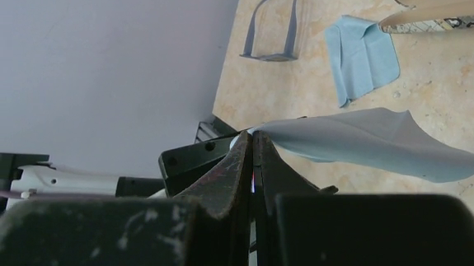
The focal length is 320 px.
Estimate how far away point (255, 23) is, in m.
0.729
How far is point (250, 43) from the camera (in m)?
0.700
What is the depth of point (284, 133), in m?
0.165
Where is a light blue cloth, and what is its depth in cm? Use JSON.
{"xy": [363, 58], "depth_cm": 45.2}
